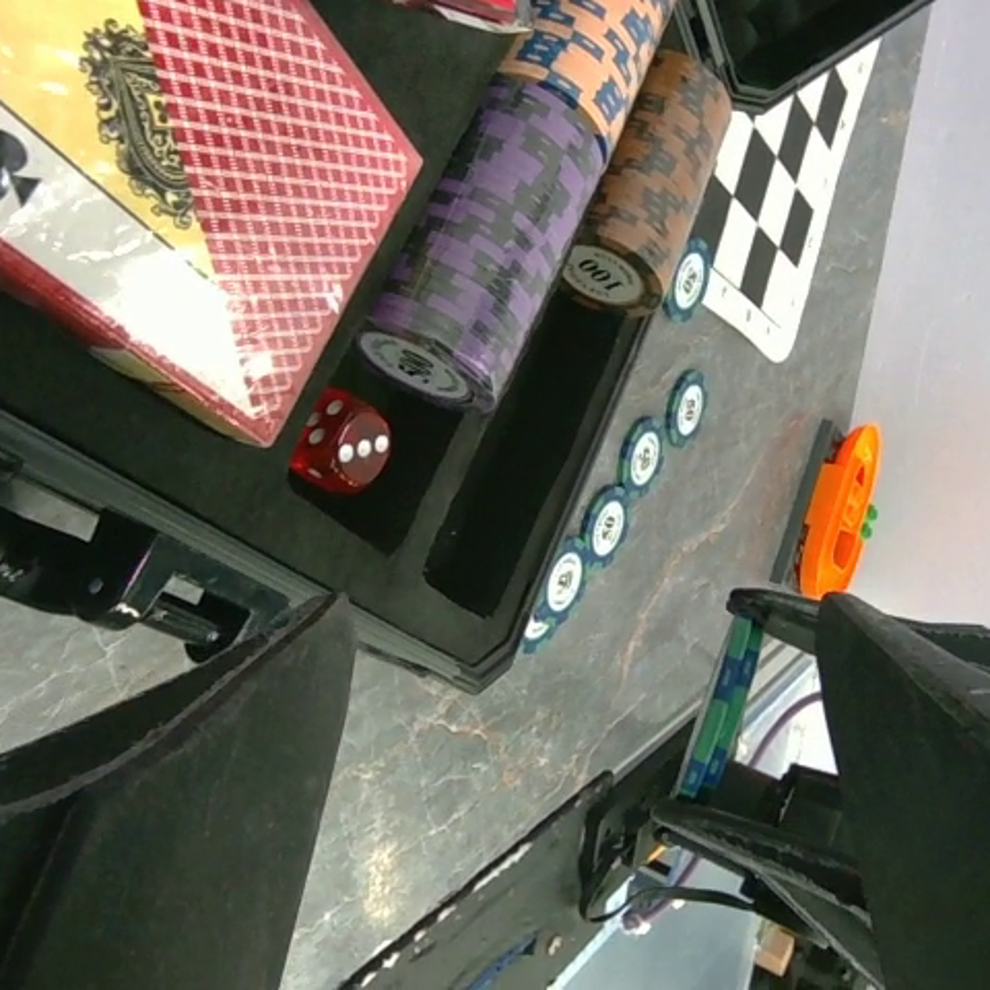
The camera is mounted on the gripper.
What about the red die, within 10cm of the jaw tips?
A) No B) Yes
B
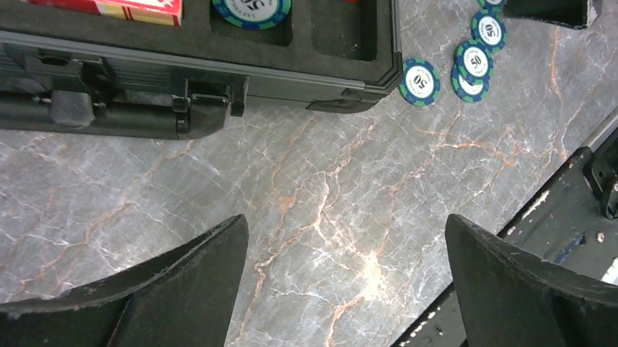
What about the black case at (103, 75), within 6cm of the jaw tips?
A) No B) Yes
A
